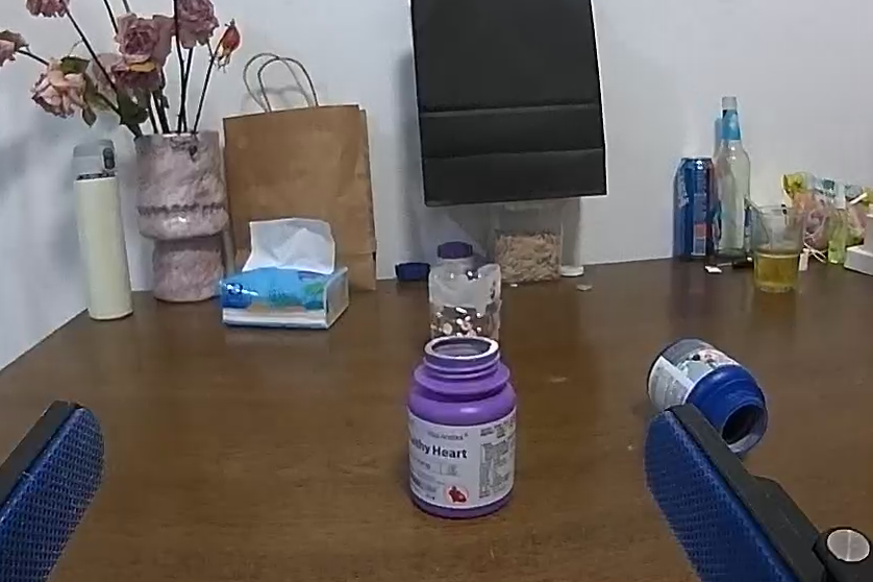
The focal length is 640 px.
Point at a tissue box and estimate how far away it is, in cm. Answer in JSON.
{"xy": [269, 297], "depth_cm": 73.5}
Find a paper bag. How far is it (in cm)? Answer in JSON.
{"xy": [292, 162], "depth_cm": 91.0}
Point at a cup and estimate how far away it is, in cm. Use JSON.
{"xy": [778, 232], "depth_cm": 74.2}
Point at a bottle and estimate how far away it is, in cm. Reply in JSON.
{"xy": [731, 171], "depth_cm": 93.3}
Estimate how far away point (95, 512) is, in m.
0.353
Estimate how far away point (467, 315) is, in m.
0.570
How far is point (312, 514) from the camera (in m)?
0.358
